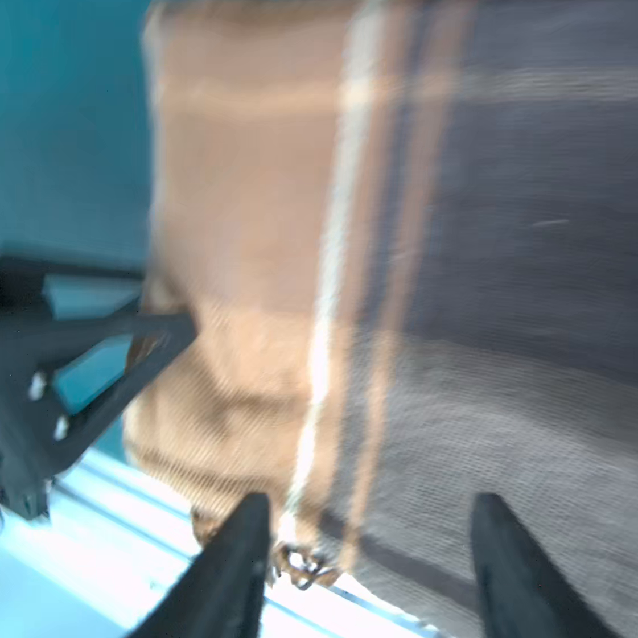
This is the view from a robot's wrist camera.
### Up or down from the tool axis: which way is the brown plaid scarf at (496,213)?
up

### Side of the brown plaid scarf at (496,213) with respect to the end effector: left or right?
right

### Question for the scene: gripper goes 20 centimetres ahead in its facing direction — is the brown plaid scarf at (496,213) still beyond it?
no

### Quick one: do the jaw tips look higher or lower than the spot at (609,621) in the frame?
higher

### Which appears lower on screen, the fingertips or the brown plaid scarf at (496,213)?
the fingertips

